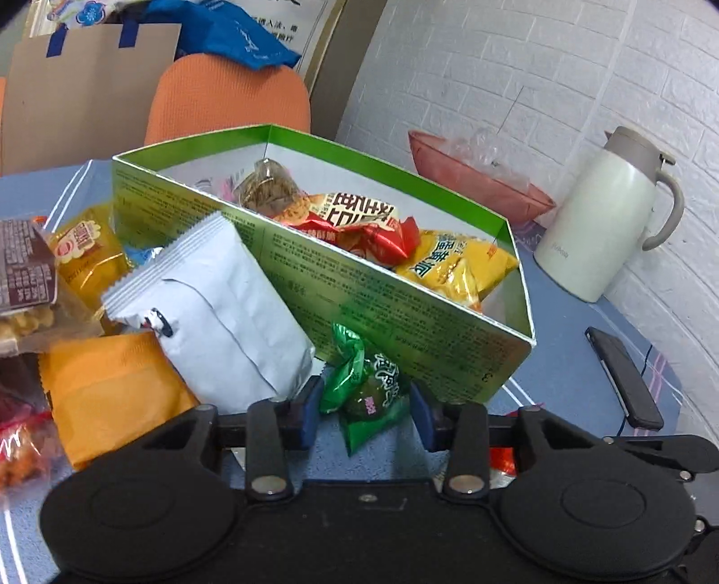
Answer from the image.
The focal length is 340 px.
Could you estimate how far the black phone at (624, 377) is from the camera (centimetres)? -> 27 centimetres.
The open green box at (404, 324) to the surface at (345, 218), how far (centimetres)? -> About 7 centimetres apart.
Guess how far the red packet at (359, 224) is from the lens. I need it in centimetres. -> It's about 17 centimetres away.
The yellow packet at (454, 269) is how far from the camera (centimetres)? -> About 16 centimetres.
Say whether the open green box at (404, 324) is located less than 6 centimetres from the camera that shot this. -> No.
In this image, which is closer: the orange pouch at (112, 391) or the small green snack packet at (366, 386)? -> The orange pouch, by the look of it.
